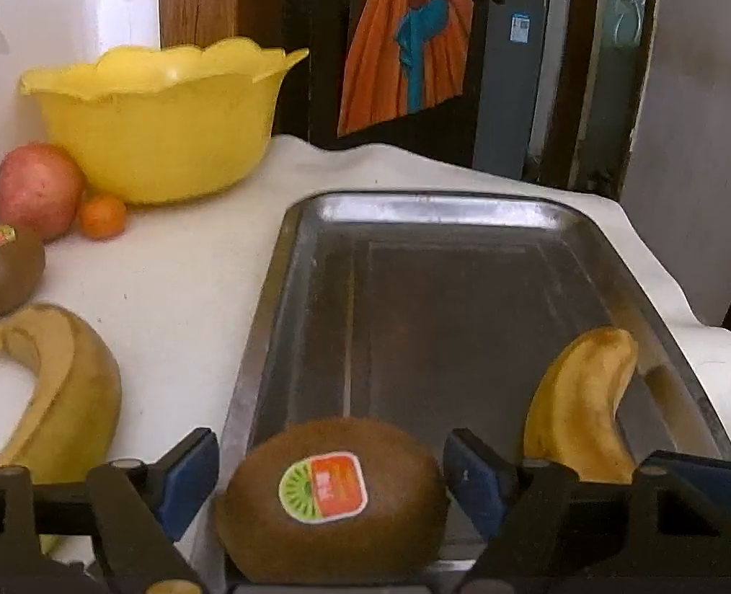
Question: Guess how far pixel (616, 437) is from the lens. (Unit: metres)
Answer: 0.164

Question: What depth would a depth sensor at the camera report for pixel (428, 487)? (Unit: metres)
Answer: 0.115

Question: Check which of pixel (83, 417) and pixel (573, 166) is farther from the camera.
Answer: pixel (573, 166)

